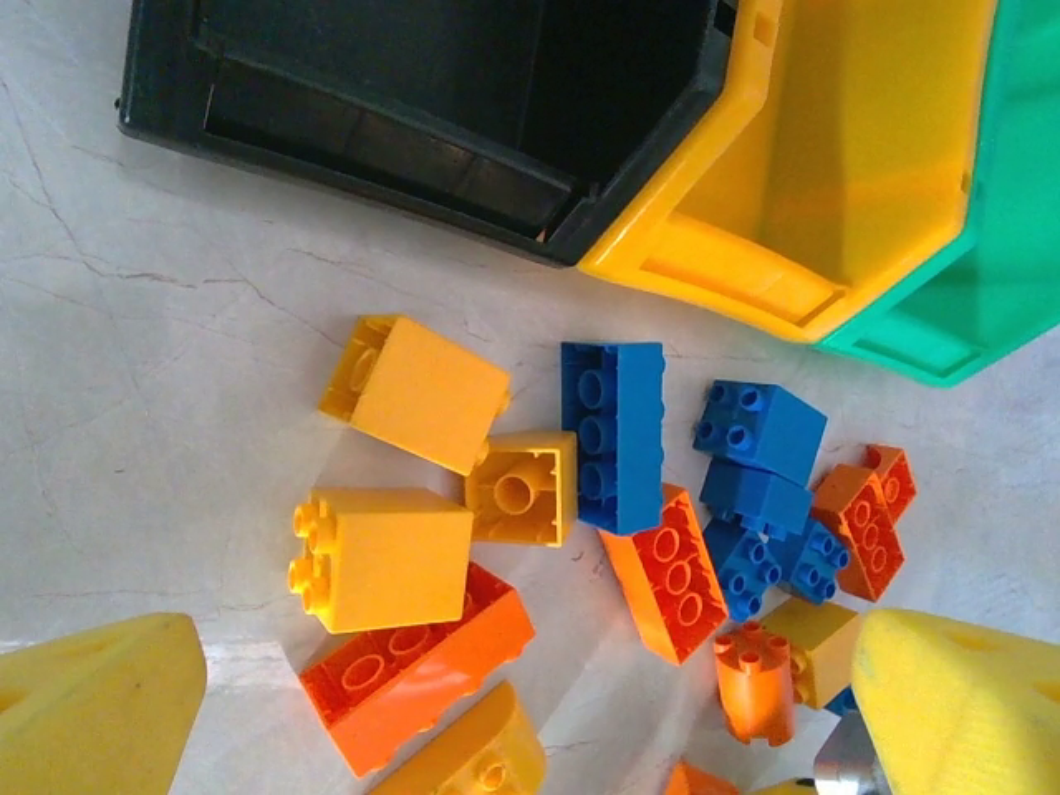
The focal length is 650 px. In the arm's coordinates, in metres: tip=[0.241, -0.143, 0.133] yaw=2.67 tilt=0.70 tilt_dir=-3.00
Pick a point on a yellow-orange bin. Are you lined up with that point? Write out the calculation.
Yellow-orange bin: pixel (795, 183)
Spot straight below the gripper: (324, 515)
Gap right in the picture ≈ 0.197 m
Gap up in the picture ≈ 0.109 m
Picture right, in the arm's axes = (cos(yaw), sin(yaw)) = (cos(2.67), sin(2.67)) = (-0.891, 0.454)
Picture up, in the arm's axes = (-sin(yaw), cos(yaw)) = (-0.454, -0.891)
Move = gap right × picture right + gap up × picture up = 0.197 × (-0.891, 0.454) + 0.109 × (-0.454, -0.891) = (-0.225, -0.008) m
New position = tip + move = (0.241, -0.143) + (-0.225, -0.008) = (0.016, -0.151) m
Distance to move = √((-0.225)² + (-0.008)²) = 0.225 m
Lined up (within 0.02 m)? 0.225 ≥ 0.02, so no
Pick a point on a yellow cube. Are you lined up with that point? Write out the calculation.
Yellow cube: pixel (378, 557)
Spot straight below the gripper: (324, 515)
Gap right in the picture ≈ 0.013 m
Gap up in the picture ≈ -0.012 m
Picture right, in the arm's axes = (cos(yaw), sin(yaw)) = (cos(2.67), sin(2.67)) = (-0.891, 0.454)
Picture up, in the arm's axes = (-sin(yaw), cos(yaw)) = (-0.454, -0.891)
Move = gap right × picture right + gap up × picture up = 0.013 × (-0.891, 0.454) + (-0.012) × (-0.454, -0.891) = (-0.006, 0.017) m
New position = tip + move = (0.241, -0.143) + (-0.006, 0.017) = (0.235, -0.126) m
Distance to move = √((-0.006)² + 0.017²) = 0.018 m
Lined up (within 0.02 m)? 0.018 < 0.02, so yes
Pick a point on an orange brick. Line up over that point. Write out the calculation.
Orange brick: pixel (414, 666)
Spot straight below the gripper: (324, 515)
Gap right in the picture ≈ 0.023 m
Gap up in the picture ≈ -0.045 m
Picture right, in the arm's axes = (cos(yaw), sin(yaw)) = (cos(2.67), sin(2.67)) = (-0.891, 0.454)
Picture up, in the arm's axes = (-sin(yaw), cos(yaw)) = (-0.454, -0.891)
Move = gap right × picture right + gap up × picture up = 0.023 × (-0.891, 0.454) + (-0.045) × (-0.454, -0.891) = (0.000, 0.051) m
New position = tip + move = (0.241, -0.143) + (0.000, 0.051) = (0.241, -0.092) m
Distance to move = √(0.000² + 0.051²) = 0.051 m
Lined up before moving (within 0.02 m)? 0.051 ≥ 0.02, so no
